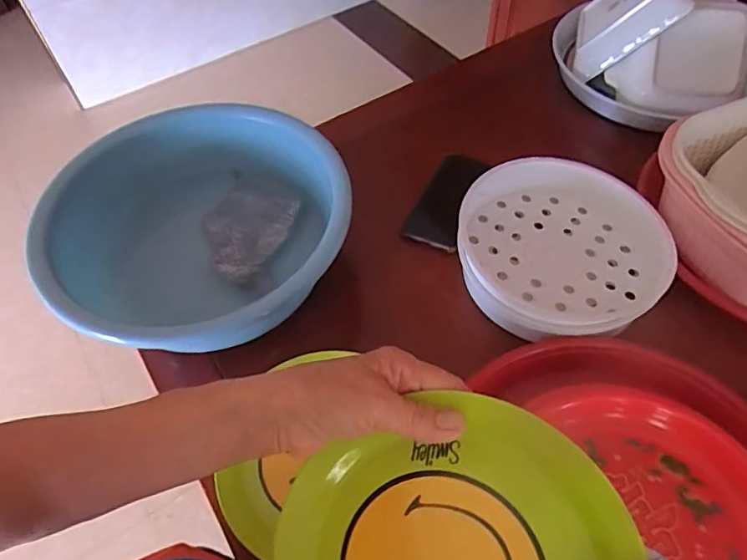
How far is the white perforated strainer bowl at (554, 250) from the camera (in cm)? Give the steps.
Edge pixels: (456, 248), (676, 248)
True span: about 24.0 cm
Span in pixels = 676 - 456 = 220 px
Focal length: about 540 px
Distance = focal length * true span / span in pixels = 540 * 24.0 / 220 = 58.9 cm
